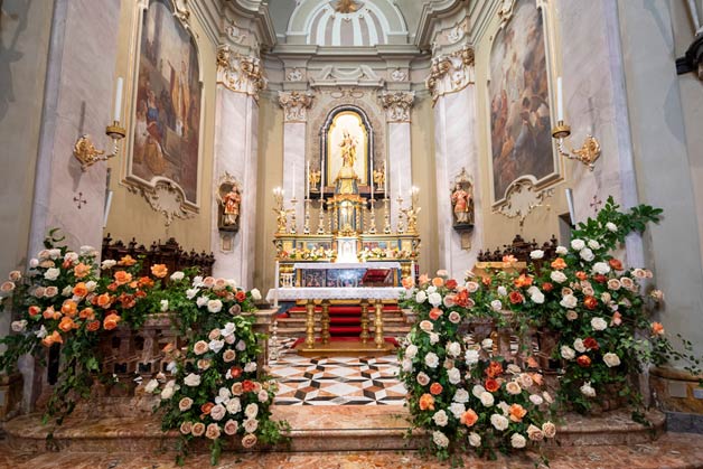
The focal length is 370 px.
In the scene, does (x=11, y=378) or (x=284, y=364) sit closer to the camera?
(x=11, y=378)

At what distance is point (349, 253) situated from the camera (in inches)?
340

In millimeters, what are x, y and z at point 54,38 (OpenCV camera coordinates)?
(-2691, -1774, 3305)

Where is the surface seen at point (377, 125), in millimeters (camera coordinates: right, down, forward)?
(881, -3637, 12227)

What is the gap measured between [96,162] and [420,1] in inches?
505

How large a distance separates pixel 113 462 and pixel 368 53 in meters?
12.8

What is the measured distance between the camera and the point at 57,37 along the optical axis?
3311 mm

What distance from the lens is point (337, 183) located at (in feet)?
36.1

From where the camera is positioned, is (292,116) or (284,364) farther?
(292,116)

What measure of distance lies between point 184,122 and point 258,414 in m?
7.24

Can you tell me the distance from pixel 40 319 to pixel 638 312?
4652mm

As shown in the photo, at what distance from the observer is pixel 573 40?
3.97 metres

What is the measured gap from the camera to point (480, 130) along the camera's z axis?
9852 millimetres

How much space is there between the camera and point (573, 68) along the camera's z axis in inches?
157

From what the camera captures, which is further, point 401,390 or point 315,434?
point 401,390

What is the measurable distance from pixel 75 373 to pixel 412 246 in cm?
827

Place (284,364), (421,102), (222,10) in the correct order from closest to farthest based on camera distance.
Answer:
(284,364) → (222,10) → (421,102)

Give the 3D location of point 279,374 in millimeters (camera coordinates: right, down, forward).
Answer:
(-893, 1731, 4516)

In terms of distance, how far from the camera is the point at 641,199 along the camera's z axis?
3.21m

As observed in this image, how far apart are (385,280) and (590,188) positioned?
10.4ft

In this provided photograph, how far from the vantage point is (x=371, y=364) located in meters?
5.03

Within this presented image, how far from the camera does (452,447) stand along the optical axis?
253 centimetres

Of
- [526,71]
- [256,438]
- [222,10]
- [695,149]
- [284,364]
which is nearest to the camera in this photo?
[256,438]
